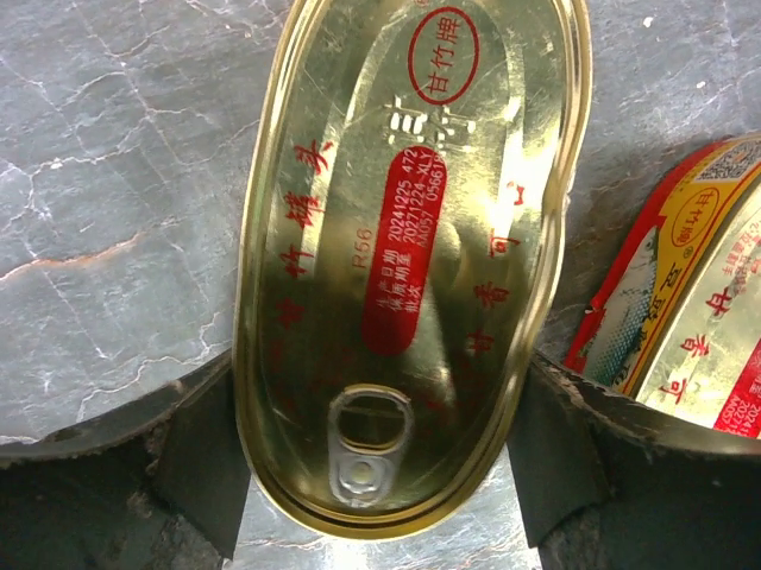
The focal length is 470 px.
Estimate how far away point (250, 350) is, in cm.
11.1
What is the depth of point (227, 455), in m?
0.111
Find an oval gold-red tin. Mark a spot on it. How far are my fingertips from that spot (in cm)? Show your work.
Where the fingertips would meet: pixel (380, 344), depth ≈ 14.9 cm
Oval gold-red tin: pixel (404, 238), depth ≈ 10.8 cm
Ahead = object depth − fingertip depth = 10.8 − 14.9 = -4.1 cm
Right of the fingertips ≈ 0.6 cm
Down from the fingertips ≈ -3.0 cm
Distance = √(ahead² + right² + down²) = √((-4.1)² + 0.6² + (-3.0)²) = 5.1 cm
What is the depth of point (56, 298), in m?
0.144
